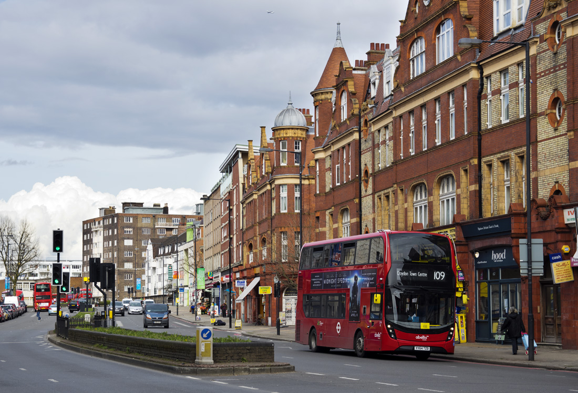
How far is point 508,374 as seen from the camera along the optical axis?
20000 millimetres

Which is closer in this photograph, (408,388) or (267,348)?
(408,388)

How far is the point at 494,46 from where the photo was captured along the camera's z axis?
32.9m

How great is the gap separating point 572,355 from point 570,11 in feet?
37.0

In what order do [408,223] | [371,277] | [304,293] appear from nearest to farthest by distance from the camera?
[371,277] → [304,293] → [408,223]

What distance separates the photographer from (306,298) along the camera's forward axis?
104 feet

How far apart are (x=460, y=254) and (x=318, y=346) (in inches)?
283

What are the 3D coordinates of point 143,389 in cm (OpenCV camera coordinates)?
(-272, 360, 1578)

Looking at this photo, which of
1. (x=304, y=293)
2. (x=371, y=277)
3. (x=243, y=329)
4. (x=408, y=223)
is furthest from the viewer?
(x=243, y=329)

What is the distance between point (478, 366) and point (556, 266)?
606cm

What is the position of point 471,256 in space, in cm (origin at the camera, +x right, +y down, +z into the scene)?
(737, 241, 3412)

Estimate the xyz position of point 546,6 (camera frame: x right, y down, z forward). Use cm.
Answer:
(892, -659, 2927)

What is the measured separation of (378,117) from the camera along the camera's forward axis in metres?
43.9

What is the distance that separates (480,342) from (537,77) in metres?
10.8

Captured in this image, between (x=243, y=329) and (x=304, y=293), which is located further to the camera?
(x=243, y=329)

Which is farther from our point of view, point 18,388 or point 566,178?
point 566,178

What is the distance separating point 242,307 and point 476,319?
43976 millimetres

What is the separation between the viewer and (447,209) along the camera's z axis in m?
36.3

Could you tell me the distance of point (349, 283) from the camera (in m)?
28.0

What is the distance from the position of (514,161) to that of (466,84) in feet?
15.0

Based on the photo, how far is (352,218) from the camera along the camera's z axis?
47.8 meters

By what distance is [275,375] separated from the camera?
1920cm

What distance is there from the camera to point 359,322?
27188 millimetres
